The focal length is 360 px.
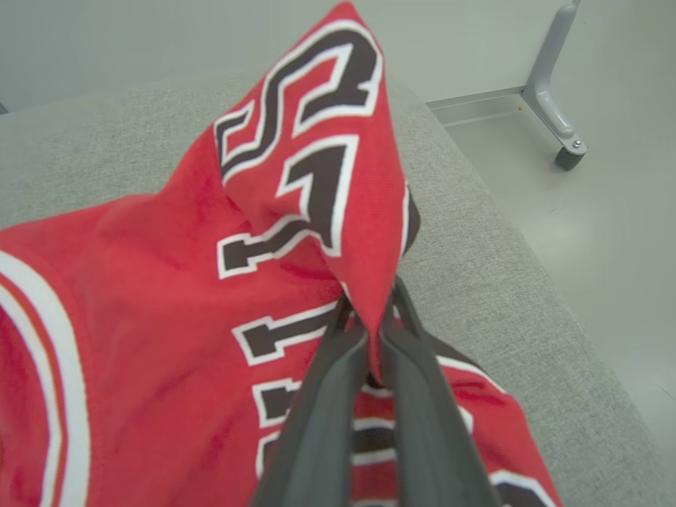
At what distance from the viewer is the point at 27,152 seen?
0.239 meters

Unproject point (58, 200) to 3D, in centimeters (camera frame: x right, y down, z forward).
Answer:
(-16.4, -3.1, 21.5)

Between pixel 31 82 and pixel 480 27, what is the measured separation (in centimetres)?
70.4

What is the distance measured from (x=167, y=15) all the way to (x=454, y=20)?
450 mm

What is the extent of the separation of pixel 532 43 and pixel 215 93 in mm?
671

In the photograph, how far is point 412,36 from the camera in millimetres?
601

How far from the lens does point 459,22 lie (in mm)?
599

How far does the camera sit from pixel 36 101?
520 millimetres

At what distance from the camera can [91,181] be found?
0.737ft

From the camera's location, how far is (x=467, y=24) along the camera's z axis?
0.605m

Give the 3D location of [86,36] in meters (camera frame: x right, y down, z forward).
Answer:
(-0.330, -0.285, 0.472)

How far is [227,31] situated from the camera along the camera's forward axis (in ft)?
1.701

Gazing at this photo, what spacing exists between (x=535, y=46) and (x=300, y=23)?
46.1 centimetres

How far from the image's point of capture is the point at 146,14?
0.472m
